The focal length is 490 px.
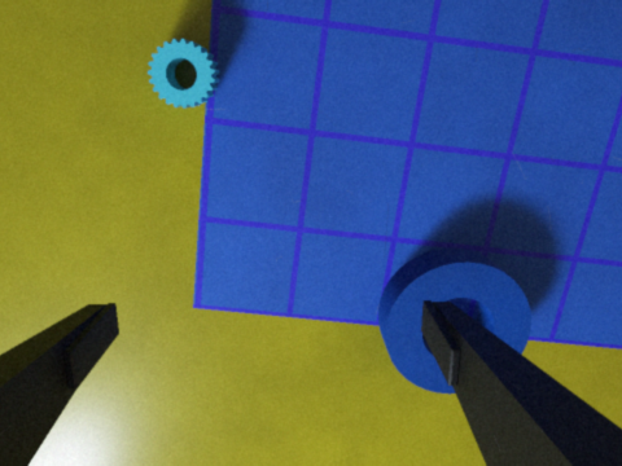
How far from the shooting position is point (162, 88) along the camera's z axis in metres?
0.186

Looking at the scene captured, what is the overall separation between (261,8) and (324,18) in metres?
0.025

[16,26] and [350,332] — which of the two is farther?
[350,332]

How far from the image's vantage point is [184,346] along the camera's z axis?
236 mm

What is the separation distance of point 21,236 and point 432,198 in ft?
0.598

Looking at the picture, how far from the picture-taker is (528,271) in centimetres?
23.1

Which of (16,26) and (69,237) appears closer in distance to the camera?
(16,26)

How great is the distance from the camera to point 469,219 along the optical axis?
0.223m

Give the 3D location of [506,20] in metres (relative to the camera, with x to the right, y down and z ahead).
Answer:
(0.078, -0.085, 0.198)

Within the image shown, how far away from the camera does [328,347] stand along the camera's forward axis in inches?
9.42

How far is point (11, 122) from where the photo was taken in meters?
0.202

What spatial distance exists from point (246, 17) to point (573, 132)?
0.145 meters

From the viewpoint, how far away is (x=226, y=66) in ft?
0.652

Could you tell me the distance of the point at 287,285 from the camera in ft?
0.749

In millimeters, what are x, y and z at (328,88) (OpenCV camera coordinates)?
(7, -59, 203)

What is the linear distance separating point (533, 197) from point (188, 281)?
0.524 feet
